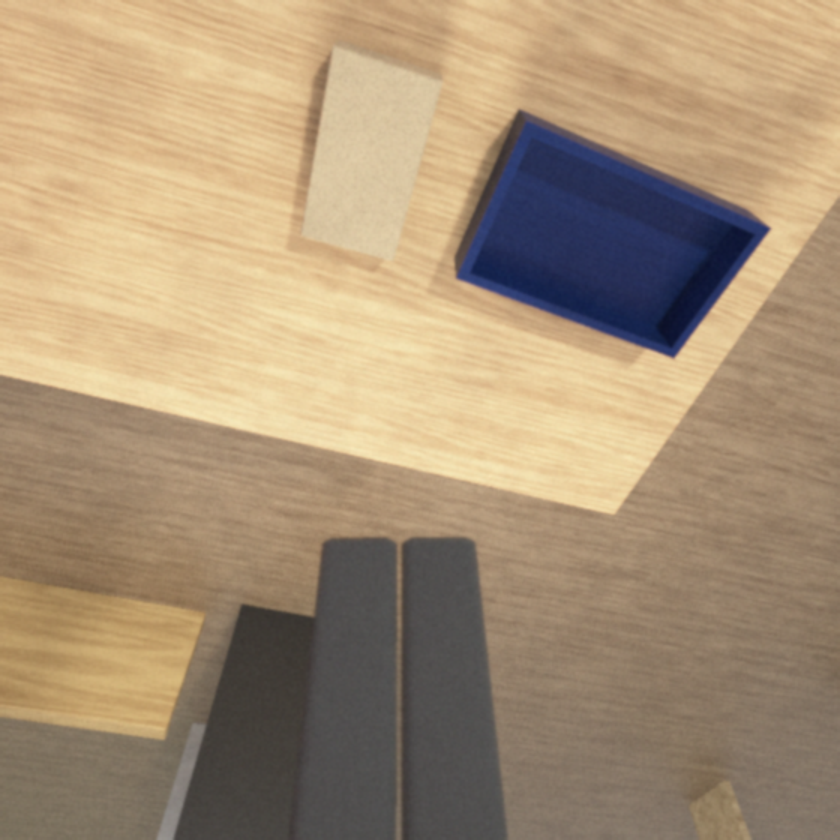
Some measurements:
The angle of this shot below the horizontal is 53°.
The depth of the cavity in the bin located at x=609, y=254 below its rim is 26 mm.
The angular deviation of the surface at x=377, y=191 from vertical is 90°.
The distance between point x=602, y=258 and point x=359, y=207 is 150 mm.
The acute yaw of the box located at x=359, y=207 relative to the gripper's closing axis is 75°.
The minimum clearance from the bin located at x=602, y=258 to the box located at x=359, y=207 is 37 mm.
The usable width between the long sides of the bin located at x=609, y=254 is 78 mm.
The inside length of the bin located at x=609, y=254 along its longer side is 138 mm.
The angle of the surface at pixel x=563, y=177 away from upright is 90°.
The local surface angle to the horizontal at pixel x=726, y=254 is 90°.
